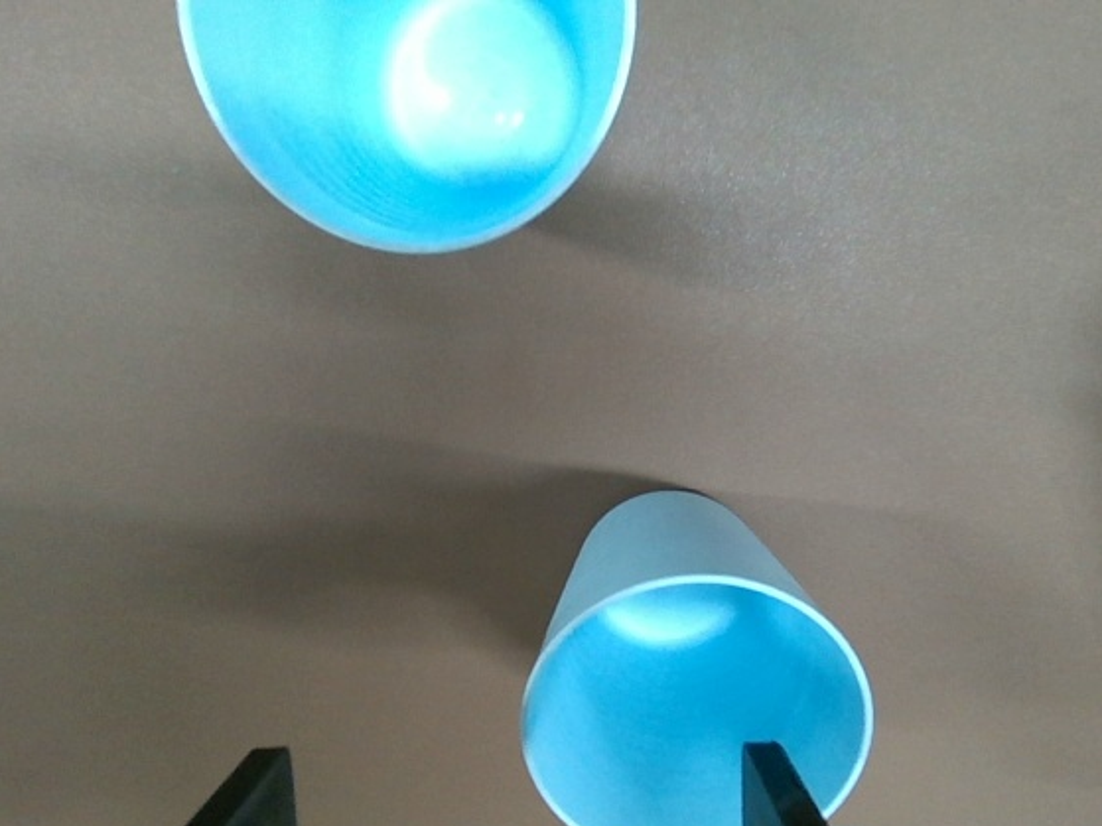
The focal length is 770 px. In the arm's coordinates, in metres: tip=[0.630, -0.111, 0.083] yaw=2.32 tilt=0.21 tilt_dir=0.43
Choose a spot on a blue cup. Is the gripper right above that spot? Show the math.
Blue cup: pixel (690, 651)
Going straight down, the gripper lands at: (527, 714)
Gap right in the image ≈ 0.045 m
Gap up in the image ≈ -0.023 m, ignoring height (the point only appears above the landing spot because of the viewpoint)
Image right, in the arm's axes = (cos(yaw), sin(yaw)) = (cos(2.32), sin(2.32)) = (-0.681, 0.732)
Image up, in the arm's axes = (-sin(yaw), cos(yaw)) = (-0.732, -0.681)
Move = gap right × image right + gap up × image up = 0.045 × (-0.681, 0.732) + (-0.023) × (-0.732, -0.681) = (-0.014, 0.049) m
New position = tip + move = (0.630, -0.111) + (-0.014, 0.049) = (0.616, -0.062) m
Length of the move = √((-0.014)² + 0.049²) = 0.051 m
Lined up (within 0.02 m)? 0.051 ≥ 0.02, so no
